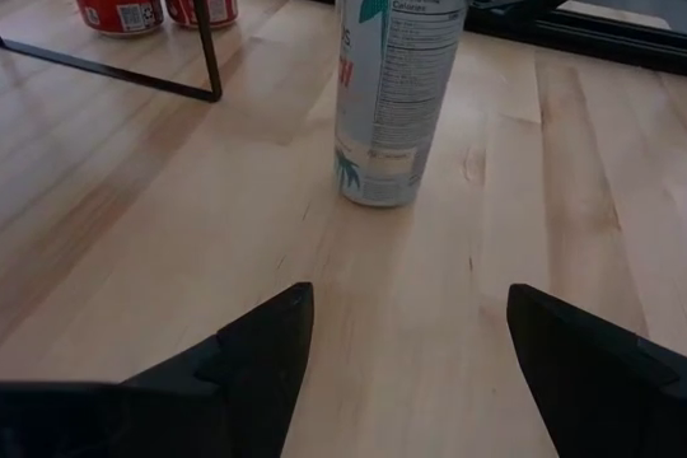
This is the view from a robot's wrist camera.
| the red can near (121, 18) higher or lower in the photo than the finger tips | higher |
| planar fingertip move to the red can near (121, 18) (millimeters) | 228 left, 109 up |
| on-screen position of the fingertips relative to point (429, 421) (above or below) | above |
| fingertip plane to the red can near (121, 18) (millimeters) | 289 |
